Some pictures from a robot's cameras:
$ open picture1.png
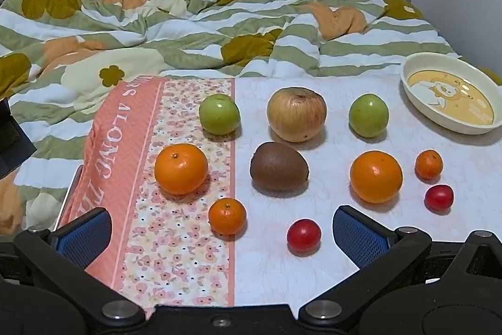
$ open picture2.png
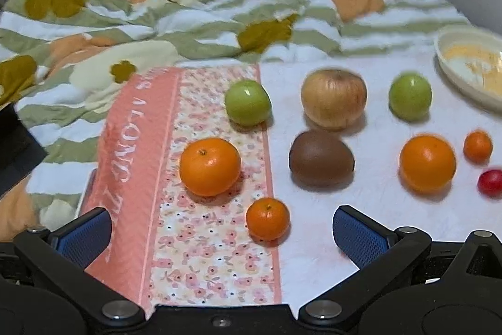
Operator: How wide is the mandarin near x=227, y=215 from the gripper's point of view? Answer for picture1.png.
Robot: 3.6 centimetres
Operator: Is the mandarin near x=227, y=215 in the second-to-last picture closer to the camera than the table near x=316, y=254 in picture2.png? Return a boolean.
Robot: false
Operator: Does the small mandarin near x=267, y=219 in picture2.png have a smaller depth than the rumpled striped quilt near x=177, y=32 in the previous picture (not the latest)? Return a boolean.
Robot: true
